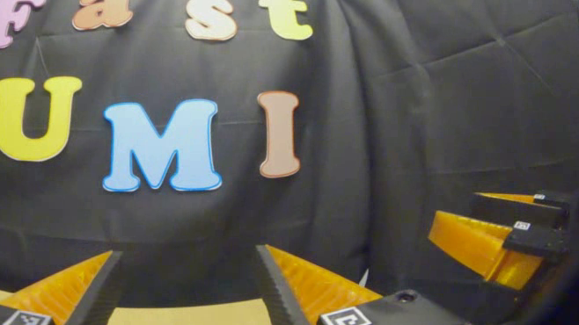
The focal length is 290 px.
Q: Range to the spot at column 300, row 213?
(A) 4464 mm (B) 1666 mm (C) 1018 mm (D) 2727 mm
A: C
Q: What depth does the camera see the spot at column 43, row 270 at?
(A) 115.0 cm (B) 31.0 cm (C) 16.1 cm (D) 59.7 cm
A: D
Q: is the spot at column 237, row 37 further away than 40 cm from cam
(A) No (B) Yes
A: B
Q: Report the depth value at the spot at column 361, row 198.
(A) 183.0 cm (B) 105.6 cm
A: B
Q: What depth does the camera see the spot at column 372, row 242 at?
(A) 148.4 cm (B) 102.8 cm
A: B
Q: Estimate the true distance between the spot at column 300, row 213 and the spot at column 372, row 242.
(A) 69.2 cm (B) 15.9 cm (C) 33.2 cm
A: C
